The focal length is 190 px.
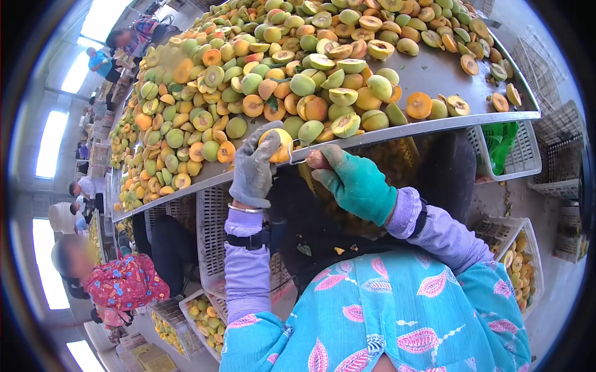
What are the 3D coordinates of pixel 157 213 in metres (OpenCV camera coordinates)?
(-0.919, 0.135, 0.927)

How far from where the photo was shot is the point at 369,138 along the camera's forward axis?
13.24 inches

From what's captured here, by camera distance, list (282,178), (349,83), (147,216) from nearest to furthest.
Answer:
(349,83) → (282,178) → (147,216)

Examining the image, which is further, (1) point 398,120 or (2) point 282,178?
(2) point 282,178

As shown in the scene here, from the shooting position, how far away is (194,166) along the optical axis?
20.36 inches

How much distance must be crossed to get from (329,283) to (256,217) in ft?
0.540

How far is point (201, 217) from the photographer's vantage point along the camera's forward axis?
69.2cm

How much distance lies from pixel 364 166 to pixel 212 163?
18.02 inches

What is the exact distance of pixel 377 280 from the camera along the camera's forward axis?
22.8cm

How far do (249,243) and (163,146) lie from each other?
0.508m

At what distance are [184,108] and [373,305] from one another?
0.702 metres

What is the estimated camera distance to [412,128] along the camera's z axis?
0.308m

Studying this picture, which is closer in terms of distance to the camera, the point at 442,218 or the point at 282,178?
the point at 442,218

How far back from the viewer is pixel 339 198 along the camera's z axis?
25.8 centimetres

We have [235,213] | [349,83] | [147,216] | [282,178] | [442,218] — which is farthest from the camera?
[147,216]

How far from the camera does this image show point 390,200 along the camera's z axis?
24.2 centimetres

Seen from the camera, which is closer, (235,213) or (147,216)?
(235,213)

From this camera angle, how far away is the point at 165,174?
51.0cm

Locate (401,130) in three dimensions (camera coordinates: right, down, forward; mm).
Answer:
(184, -116, 314)

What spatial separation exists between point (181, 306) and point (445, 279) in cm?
111.2

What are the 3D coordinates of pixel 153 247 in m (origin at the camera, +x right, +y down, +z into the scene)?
(-0.708, 0.261, 0.657)

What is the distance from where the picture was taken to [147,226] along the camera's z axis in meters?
0.817

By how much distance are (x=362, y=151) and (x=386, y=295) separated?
0.471 metres
